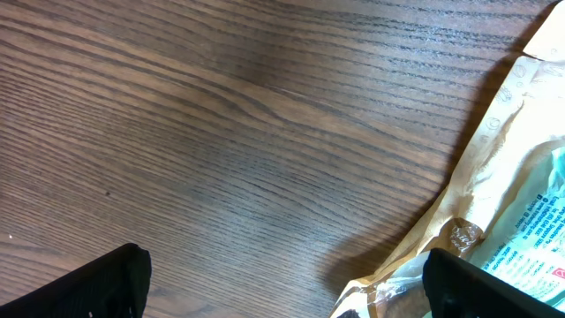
1. left or right of the gripper, the beige packet at (521, 131)?
(A) right
(B) left
(A) right
2. How far forward must the end effector still travel before its fingertips draw level with the beige packet at (521, 131)?
(A) 7.2 centimetres
(B) 3.4 centimetres
(C) 2.3 centimetres
(D) 4.9 centimetres
(D) 4.9 centimetres
3. Am I supposed to move up or down in my camera frame to point at the beige packet at (521, 131)?
(A) down
(B) up
(B) up
